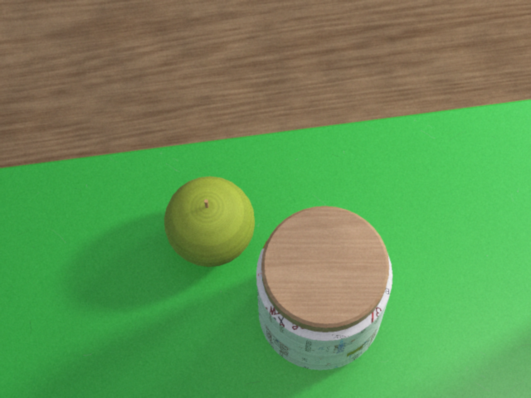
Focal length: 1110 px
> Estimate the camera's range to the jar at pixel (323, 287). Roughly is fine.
0.7m, roughly.
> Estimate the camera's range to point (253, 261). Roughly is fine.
0.8m, roughly.
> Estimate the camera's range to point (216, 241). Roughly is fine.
0.8m, roughly.
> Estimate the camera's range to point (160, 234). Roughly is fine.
0.8m, roughly.
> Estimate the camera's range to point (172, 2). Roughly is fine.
1.9m, roughly.
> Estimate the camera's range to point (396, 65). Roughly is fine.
1.9m, roughly.
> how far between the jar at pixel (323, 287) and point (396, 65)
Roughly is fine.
That's roughly 1.2m.
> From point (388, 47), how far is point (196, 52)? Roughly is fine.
Around 0.3m.
